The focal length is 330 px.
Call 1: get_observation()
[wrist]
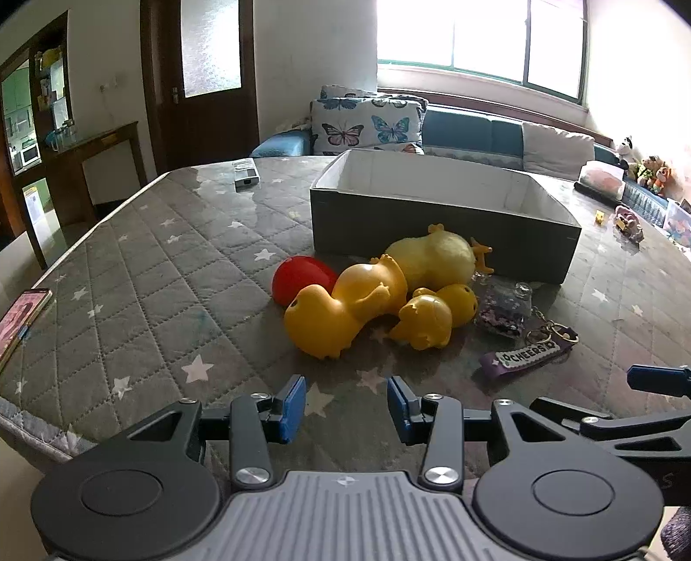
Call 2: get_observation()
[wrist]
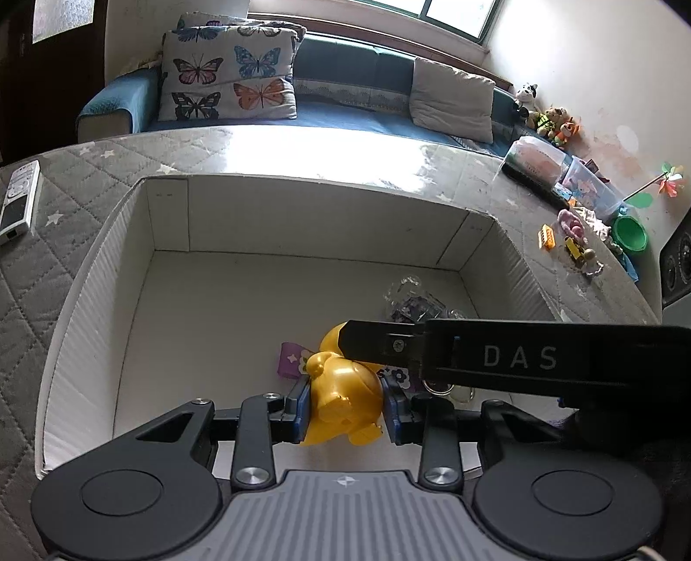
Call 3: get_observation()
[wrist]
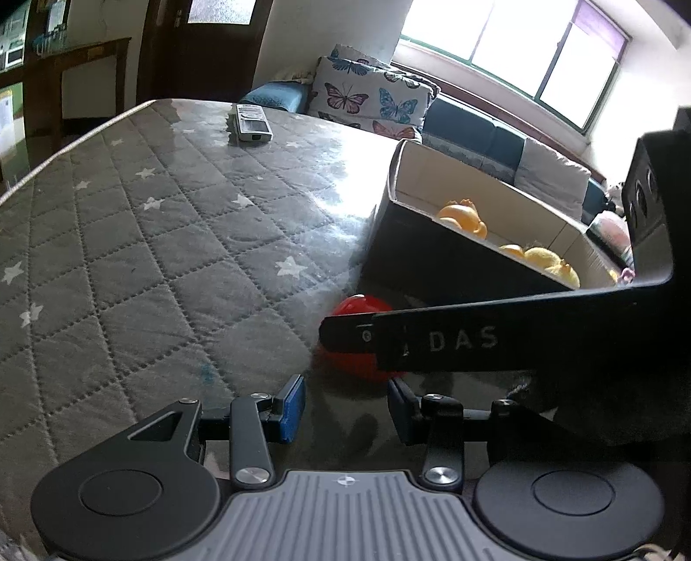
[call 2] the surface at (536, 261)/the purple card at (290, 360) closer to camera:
the purple card at (290, 360)
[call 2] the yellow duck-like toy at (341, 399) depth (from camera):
115 millimeters
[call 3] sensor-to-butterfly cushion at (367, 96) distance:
1434 millimeters
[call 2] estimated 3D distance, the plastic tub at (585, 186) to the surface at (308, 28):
1897 millimeters
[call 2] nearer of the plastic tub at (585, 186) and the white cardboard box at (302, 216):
the white cardboard box
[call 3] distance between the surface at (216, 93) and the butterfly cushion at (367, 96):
1103 millimeters
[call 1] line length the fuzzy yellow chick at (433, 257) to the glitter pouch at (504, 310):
72 millimeters
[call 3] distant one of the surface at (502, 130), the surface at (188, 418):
the surface at (502, 130)
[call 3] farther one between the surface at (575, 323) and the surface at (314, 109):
the surface at (314, 109)
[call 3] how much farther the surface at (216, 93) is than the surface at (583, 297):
1748 millimeters
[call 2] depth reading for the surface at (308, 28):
1512 millimeters
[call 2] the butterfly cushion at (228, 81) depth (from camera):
1135 millimeters
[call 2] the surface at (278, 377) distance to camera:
184 millimeters
